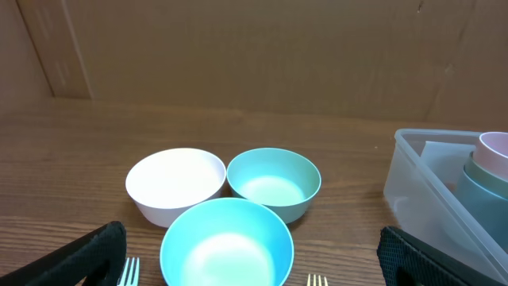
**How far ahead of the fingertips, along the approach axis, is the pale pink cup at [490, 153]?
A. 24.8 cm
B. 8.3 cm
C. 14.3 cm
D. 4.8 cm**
C. 14.3 cm

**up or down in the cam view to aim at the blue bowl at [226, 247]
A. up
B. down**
B. down

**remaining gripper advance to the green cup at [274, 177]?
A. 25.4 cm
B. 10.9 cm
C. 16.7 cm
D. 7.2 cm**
A. 25.4 cm

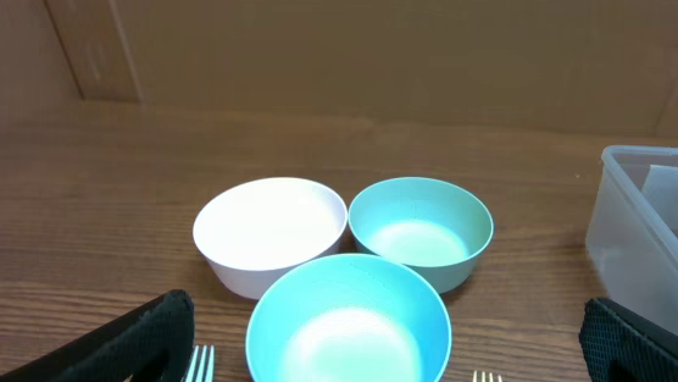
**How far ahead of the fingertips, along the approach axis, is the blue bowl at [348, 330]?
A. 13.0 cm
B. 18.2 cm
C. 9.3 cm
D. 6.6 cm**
A. 13.0 cm

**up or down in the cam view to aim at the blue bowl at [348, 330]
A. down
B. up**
A. down

